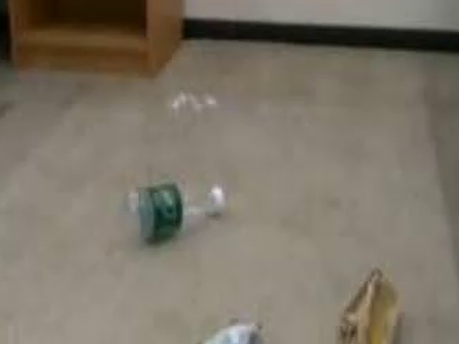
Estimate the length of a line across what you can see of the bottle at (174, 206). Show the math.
True span ~ 16.4 cm
Edges: (134, 220), (224, 190)
Span in pixels = sqrt((224 - 134)**2 + (220 - 190)**2) = 95 px
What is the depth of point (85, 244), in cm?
109.4
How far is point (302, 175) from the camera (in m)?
1.292
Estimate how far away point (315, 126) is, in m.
1.480
